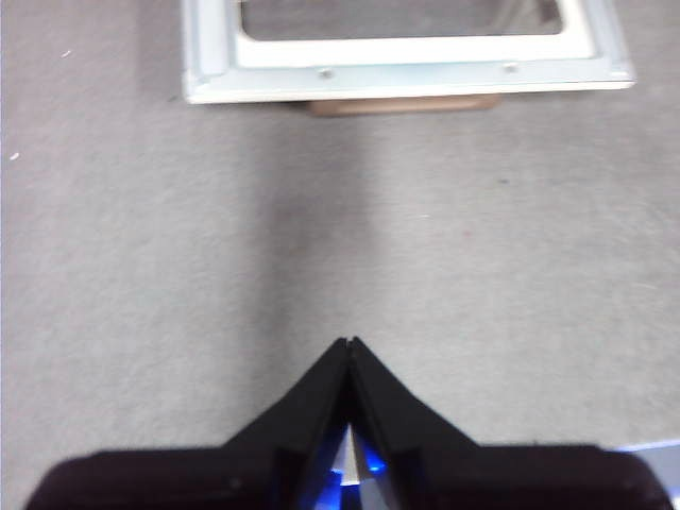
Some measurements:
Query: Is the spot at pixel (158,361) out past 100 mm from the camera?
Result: yep
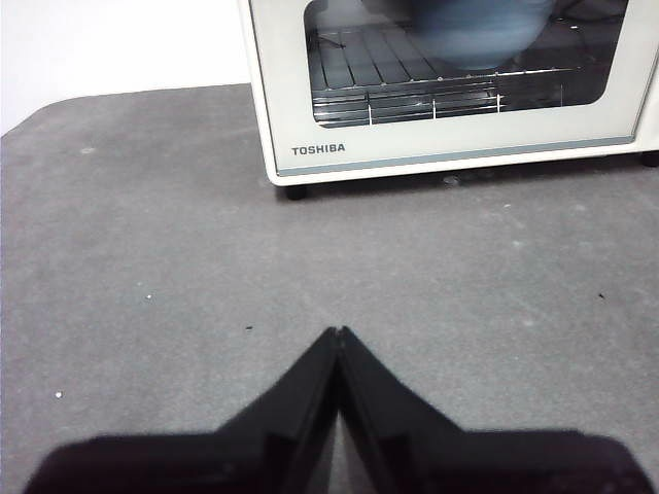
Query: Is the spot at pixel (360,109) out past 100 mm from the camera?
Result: yep
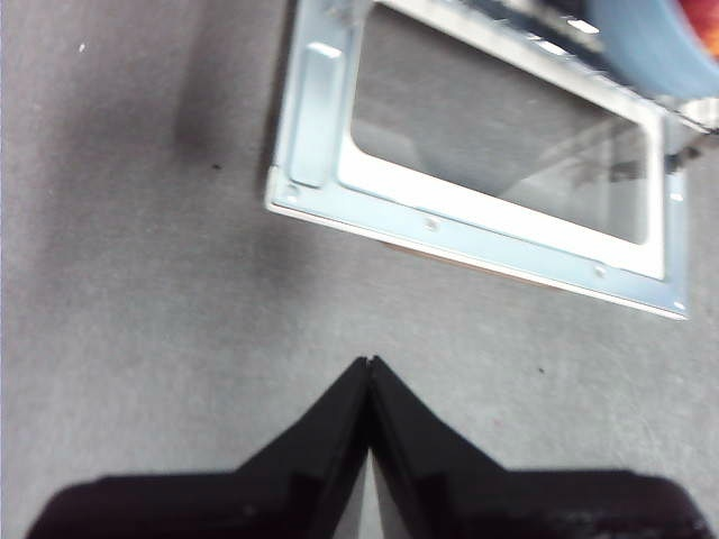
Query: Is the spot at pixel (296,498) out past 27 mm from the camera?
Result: yep
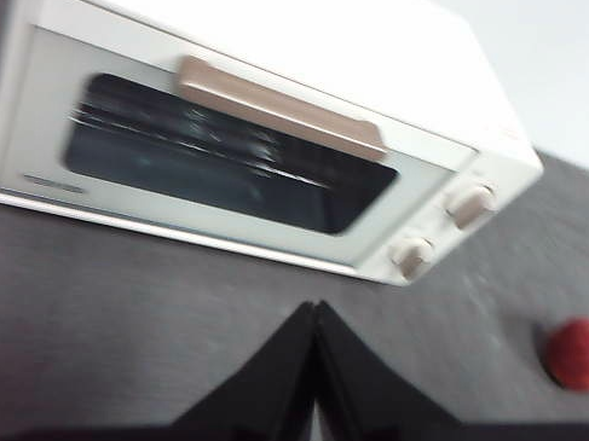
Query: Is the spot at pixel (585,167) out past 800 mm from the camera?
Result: yep
